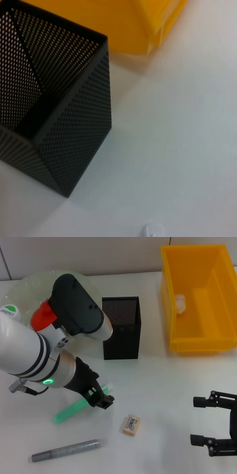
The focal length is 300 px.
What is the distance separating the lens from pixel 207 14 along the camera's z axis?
32.1 cm

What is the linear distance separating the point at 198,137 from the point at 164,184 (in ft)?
0.17

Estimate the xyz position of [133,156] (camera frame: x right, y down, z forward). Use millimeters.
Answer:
(12, 31, 246)

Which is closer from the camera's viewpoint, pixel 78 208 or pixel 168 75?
pixel 78 208

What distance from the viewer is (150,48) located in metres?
0.26

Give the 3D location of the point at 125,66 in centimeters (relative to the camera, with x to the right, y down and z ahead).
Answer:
(0.7, -5.0, 28.9)

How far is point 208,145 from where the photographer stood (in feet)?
0.82

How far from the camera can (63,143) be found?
17.0 cm

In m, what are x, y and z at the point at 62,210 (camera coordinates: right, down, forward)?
(-0.042, 0.069, 0.225)

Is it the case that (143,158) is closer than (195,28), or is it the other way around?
(143,158)

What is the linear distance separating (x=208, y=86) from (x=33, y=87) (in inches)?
6.12

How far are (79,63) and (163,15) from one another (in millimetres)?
83

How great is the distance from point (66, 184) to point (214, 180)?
114 millimetres

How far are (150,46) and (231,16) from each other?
0.393 feet

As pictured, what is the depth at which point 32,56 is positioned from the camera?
0.22 meters

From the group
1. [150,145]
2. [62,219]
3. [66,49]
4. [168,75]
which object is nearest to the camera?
[66,49]

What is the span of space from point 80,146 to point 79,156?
0.43 inches

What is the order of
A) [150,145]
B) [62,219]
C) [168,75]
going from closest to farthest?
[62,219] → [150,145] → [168,75]

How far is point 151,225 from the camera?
0.22 meters

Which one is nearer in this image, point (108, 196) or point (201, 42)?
point (108, 196)

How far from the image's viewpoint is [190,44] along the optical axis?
11.90 inches

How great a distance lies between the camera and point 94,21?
0.860 feet

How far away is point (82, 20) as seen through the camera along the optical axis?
0.27 meters
